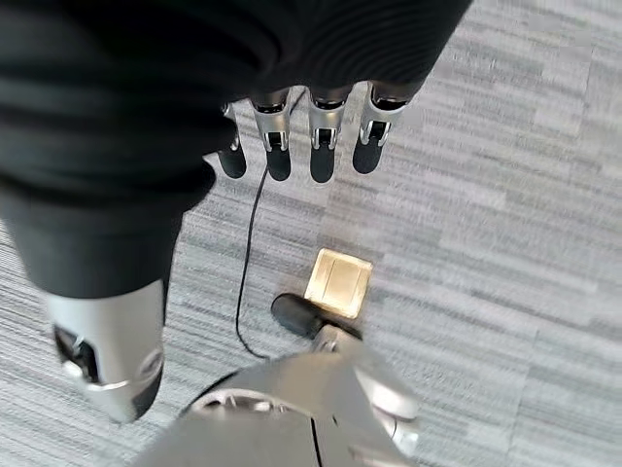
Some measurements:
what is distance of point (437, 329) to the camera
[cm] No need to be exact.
59 centimetres.
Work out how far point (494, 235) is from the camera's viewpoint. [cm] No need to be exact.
59 centimetres.
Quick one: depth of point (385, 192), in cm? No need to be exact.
60 centimetres.
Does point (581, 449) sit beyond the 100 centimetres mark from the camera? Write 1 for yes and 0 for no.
0
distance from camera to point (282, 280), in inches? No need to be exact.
23 inches.
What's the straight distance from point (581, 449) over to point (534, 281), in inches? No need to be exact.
13 inches.
